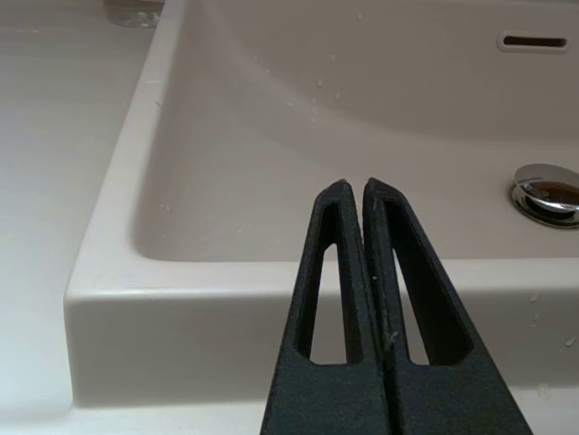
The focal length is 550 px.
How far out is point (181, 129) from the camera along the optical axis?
0.979 ft

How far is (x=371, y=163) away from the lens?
464 mm

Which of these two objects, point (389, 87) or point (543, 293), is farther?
point (389, 87)

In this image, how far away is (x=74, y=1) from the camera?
532 mm

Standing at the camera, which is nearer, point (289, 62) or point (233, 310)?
point (233, 310)

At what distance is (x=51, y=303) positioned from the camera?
0.250 metres

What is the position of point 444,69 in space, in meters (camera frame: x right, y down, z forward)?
(0.138, -0.132, 0.486)

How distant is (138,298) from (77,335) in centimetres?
2.6

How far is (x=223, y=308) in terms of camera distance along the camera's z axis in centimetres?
18.0

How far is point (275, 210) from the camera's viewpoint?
33.8 cm

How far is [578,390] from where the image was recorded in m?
0.219

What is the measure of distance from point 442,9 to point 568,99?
0.490 feet

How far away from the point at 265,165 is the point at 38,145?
0.145m

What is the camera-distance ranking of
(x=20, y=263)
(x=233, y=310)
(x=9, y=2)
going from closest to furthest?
1. (x=233, y=310)
2. (x=20, y=263)
3. (x=9, y=2)

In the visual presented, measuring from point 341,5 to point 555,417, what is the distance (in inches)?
14.18

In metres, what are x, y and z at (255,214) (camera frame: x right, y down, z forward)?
(-0.021, -0.002, 0.324)

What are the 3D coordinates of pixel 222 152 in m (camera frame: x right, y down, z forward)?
(-0.043, -0.042, 0.355)

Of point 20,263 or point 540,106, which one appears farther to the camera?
point 540,106

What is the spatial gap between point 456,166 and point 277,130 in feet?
0.533

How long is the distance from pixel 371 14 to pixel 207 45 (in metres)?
0.143

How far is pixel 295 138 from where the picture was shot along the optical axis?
1.461ft

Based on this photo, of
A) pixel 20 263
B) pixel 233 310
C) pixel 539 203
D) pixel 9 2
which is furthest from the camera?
pixel 9 2

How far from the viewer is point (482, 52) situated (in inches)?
19.01
